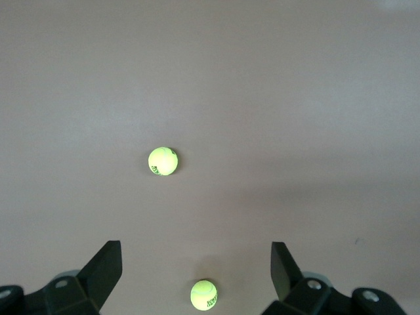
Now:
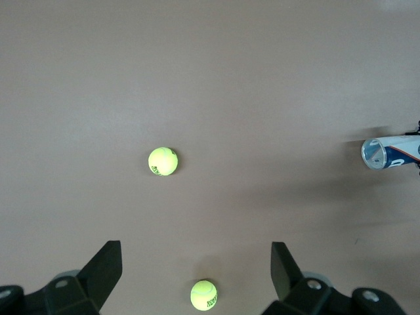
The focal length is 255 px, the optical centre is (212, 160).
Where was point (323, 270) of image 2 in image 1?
[323, 270]
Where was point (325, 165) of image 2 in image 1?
[325, 165]
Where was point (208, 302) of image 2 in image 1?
[208, 301]
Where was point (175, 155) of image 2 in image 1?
[175, 155]
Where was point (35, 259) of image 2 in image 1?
[35, 259]
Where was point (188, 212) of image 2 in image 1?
[188, 212]
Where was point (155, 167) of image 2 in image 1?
[155, 167]
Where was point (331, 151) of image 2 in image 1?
[331, 151]
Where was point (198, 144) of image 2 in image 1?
[198, 143]
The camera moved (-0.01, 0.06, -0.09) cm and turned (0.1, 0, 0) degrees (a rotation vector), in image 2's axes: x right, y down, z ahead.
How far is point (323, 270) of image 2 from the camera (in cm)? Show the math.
Match in image 1: (323, 270)
Lens distortion: small
Corrected for the turn = (323, 270) rotated by (-0.1, 0, 0) degrees = (323, 271)
Parallax in y = 271 - 270 = 1 px, too small to triangulate
Depth by eye ≈ 67.8 cm
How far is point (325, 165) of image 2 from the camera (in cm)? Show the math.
Match in image 1: (325, 165)
Lens distortion: small
Corrected for the turn = (325, 165) rotated by (-0.1, 0, 0) degrees = (325, 165)
Parallax in x = 325 - 325 = 0 px, too small to triangulate
Depth by eye ≈ 64.9 cm
